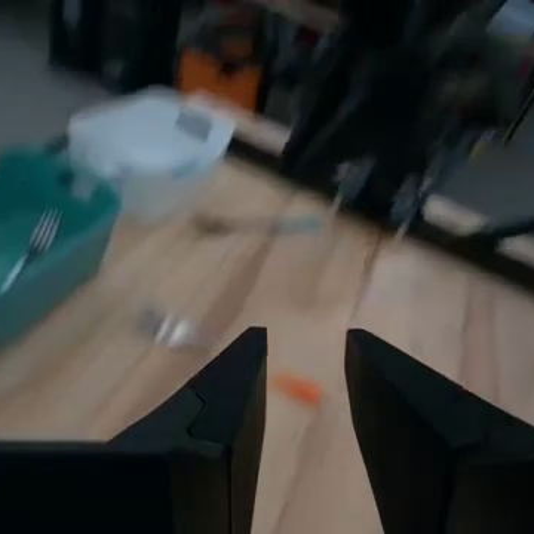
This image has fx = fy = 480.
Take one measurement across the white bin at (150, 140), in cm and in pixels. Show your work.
Real size ≈ 17.4 cm
Edges: (79, 113), (206, 181)
Apparent size = √((206 − 79)² + (181 − 113)²) = 144 px
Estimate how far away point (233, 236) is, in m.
0.616
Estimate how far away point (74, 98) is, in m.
2.682
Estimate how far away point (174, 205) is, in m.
0.604
